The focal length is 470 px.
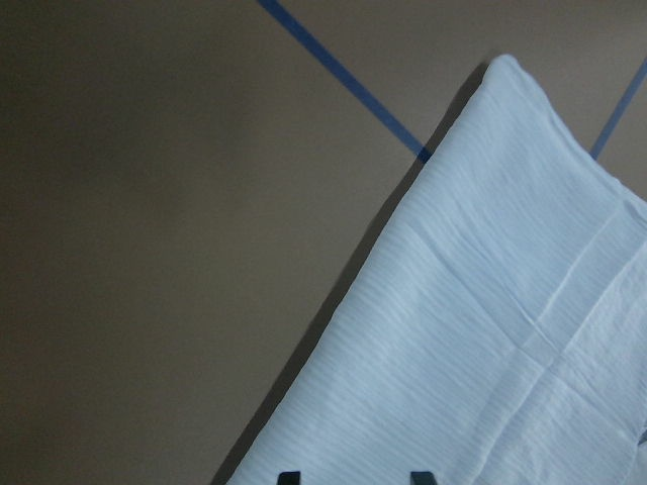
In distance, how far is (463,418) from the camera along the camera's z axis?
0.356 m

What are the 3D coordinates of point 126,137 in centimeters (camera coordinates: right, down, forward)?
(-11.3, -6.2, 27.0)

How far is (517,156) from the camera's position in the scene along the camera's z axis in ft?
1.213

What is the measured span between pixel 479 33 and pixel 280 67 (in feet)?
0.536

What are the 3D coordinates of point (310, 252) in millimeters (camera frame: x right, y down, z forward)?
(-9, 4, 311)

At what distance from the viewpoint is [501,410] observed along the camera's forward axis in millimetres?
371

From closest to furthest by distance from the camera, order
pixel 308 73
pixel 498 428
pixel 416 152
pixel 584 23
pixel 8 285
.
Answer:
pixel 8 285
pixel 308 73
pixel 416 152
pixel 498 428
pixel 584 23

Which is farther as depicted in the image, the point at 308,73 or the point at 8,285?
the point at 308,73

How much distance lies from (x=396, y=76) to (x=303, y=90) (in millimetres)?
71

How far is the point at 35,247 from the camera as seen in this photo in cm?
25.4

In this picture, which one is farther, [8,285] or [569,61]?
[569,61]

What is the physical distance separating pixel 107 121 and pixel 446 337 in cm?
26.8

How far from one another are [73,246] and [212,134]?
10.2 centimetres

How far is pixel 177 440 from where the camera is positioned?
0.923 ft

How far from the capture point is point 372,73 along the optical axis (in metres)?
0.325

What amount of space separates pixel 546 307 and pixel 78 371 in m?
0.339

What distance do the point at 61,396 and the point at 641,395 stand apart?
465 millimetres

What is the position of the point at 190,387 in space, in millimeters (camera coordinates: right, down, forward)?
(-81, 86, 284)

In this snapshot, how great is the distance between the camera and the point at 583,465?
15.96 inches

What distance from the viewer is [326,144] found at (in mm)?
314

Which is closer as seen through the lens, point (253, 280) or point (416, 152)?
point (253, 280)

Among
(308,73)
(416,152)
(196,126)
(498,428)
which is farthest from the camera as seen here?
(498,428)

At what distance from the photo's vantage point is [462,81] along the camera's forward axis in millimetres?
351
